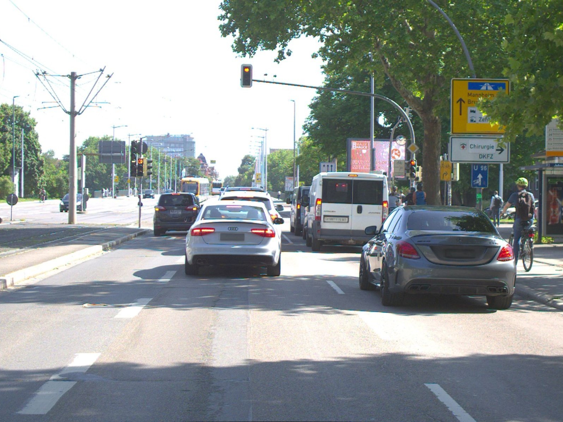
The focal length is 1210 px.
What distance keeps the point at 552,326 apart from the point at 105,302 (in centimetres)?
609

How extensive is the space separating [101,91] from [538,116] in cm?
3699

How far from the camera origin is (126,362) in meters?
10.9

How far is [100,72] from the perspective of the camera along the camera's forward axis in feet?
188

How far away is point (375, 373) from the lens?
34.3 feet

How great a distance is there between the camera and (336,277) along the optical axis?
22809mm

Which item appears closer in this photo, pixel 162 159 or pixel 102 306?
pixel 102 306

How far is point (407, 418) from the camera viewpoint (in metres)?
8.39

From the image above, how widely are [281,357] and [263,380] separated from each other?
1444 millimetres

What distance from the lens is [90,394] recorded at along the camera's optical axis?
9167 millimetres

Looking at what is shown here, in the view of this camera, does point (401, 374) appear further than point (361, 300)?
No

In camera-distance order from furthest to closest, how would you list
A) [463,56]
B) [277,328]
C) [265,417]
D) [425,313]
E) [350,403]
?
1. [463,56]
2. [425,313]
3. [277,328]
4. [350,403]
5. [265,417]

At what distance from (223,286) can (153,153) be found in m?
35.5

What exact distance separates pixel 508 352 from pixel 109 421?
5.43 meters

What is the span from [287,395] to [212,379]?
95 cm

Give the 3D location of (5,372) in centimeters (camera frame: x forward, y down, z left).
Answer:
(1030, 137, 236)

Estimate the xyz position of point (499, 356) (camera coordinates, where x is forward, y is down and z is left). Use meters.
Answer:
(11.94, 1.42, -2.15)

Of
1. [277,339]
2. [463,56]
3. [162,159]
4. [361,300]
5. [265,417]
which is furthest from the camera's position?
[162,159]

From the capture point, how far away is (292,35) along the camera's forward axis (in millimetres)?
41981

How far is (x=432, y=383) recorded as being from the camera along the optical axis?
32.9ft

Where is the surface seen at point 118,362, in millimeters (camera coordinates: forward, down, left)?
(10847, 1360, 1473)

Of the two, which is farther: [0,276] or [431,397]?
[0,276]

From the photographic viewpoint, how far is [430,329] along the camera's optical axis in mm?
14211
